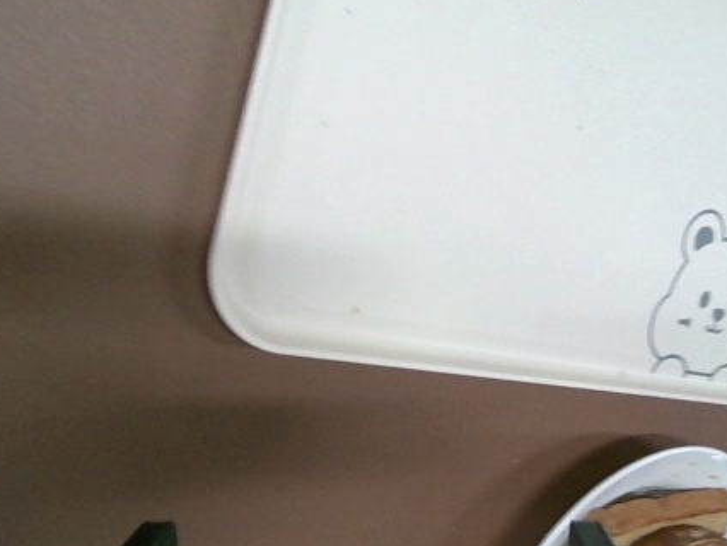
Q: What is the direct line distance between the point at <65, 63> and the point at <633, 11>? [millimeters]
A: 249 millimeters
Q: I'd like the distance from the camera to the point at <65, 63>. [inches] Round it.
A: 9 inches
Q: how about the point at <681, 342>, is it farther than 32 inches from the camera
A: No
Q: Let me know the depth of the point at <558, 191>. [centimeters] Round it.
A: 31 centimeters
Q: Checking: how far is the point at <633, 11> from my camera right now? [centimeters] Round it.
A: 31 centimeters
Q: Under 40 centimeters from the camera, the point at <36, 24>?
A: Yes
